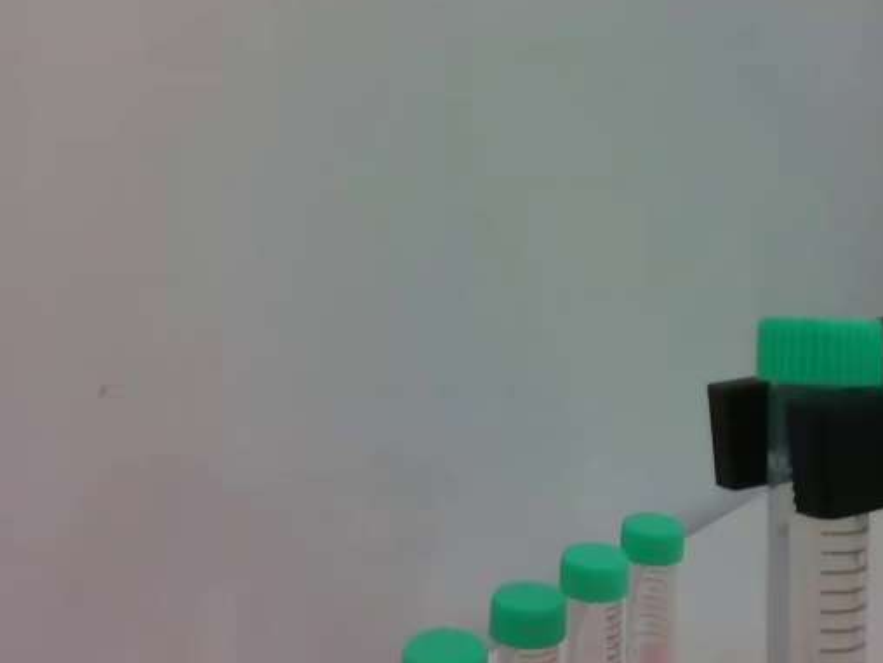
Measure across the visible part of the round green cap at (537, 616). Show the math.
Real span ≈ 2.3 cm
Edge pixels: (491, 616), (565, 616)
Span in the image = 565 - 491 = 74 px
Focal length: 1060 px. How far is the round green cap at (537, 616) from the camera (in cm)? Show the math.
Distance from the camera = focal length * real span / span in the image = 1060 * 2.3 / 74 = 32.9 cm
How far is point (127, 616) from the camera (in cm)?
41.9
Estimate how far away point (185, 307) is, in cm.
42.2
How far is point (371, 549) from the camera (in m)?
0.515
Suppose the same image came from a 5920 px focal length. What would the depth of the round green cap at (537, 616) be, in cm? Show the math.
Distance from the camera = focal length * real span / span in the image = 5920 * 2.3 / 74 = 184.0 cm
